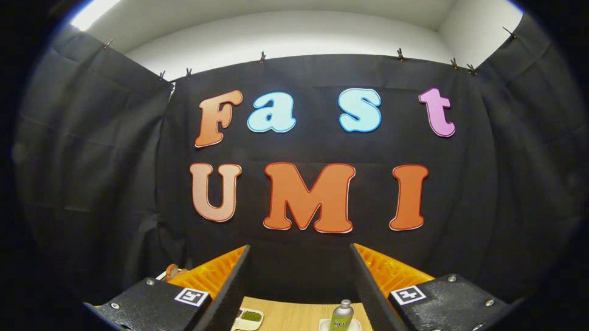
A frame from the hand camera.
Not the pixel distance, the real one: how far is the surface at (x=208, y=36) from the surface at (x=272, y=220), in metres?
Around 2.124 metres.
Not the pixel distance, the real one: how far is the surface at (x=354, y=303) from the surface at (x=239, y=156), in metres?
Around 0.930 metres.
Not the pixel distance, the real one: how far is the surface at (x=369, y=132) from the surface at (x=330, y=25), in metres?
Around 1.463 metres.
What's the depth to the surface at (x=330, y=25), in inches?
Around 54.5 inches.
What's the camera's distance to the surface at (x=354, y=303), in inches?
Around 25.3 inches.
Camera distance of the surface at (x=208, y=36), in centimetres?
Around 152.5 centimetres.
